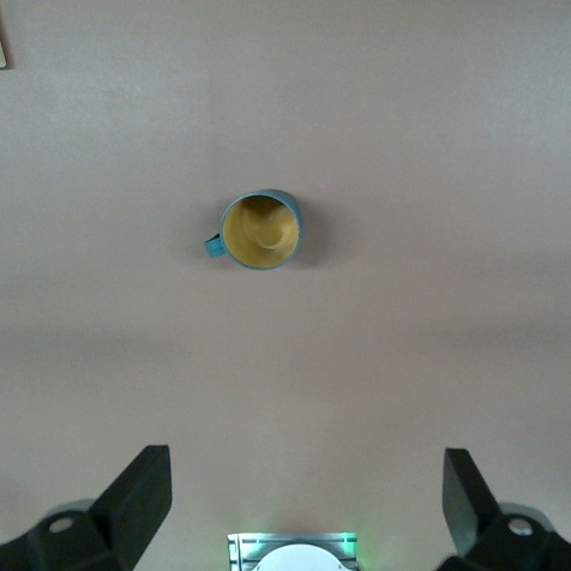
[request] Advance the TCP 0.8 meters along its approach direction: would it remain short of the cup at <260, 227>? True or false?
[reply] False.
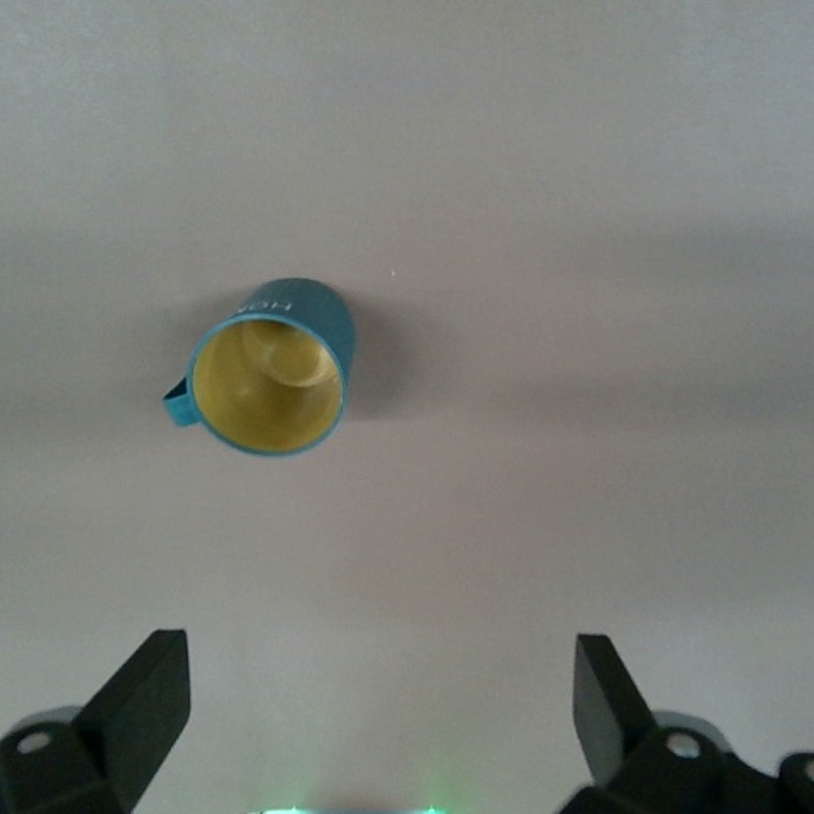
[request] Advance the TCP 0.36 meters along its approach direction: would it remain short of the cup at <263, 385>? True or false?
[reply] False.
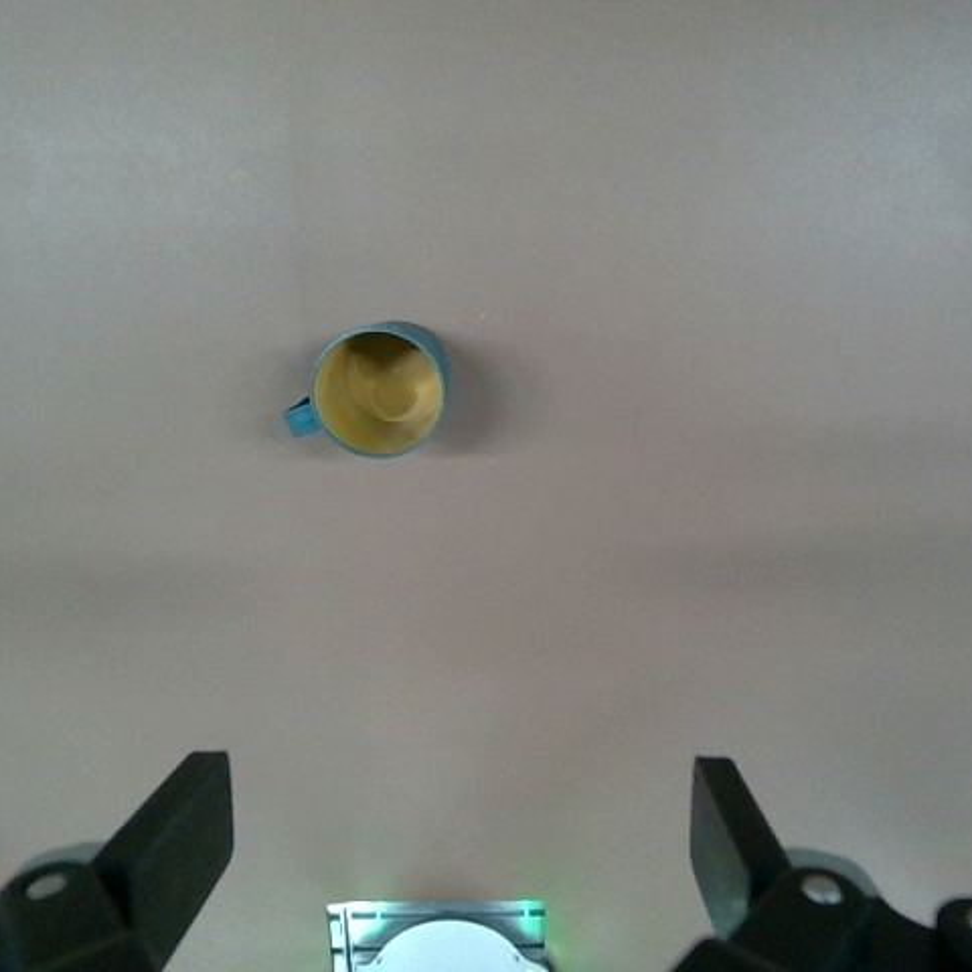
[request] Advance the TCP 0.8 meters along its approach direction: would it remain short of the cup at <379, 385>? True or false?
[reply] False.
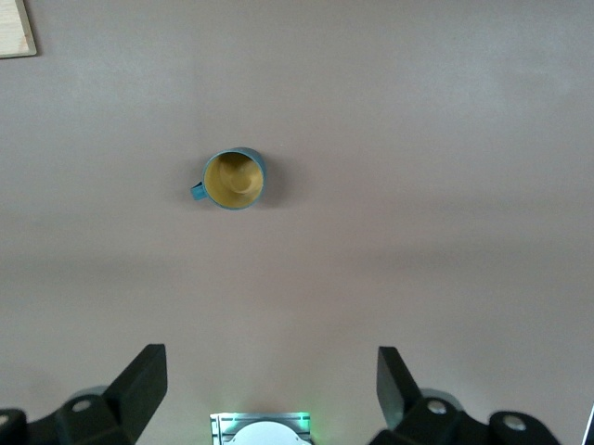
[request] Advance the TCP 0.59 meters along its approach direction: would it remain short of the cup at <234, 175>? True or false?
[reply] False.
